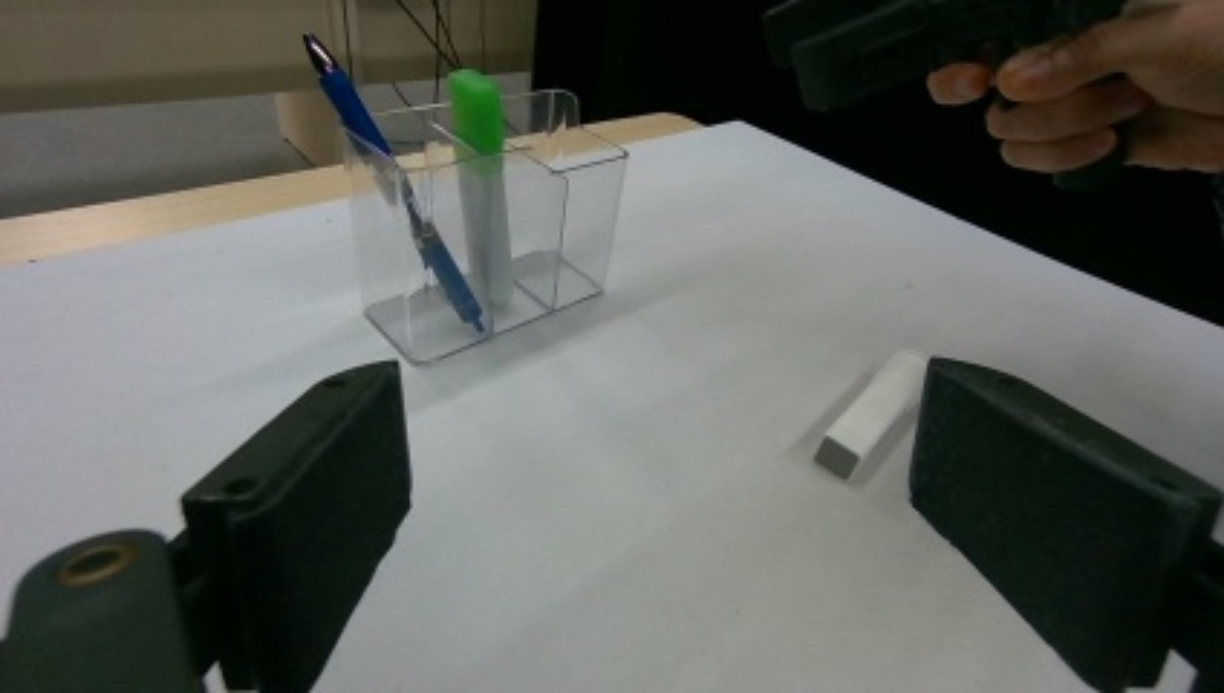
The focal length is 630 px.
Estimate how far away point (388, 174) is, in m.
0.250
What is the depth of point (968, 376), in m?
0.084
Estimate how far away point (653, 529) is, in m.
0.246
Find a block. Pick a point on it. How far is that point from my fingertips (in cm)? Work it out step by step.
Where the fingertips would meet: at (665, 388), depth ≈ 11.4 cm
Block: at (873, 414), depth ≈ 28.9 cm
Ahead = object depth − fingertip depth = 28.9 − 11.4 = 17.5 cm
Right of the fingertips ≈ 11.1 cm
Down from the fingertips ≈ 2.4 cm
Straight-line distance = √(ahead² + right² + down²) = √(17.5² + 11.1² + 2.4²) = 20.9 cm
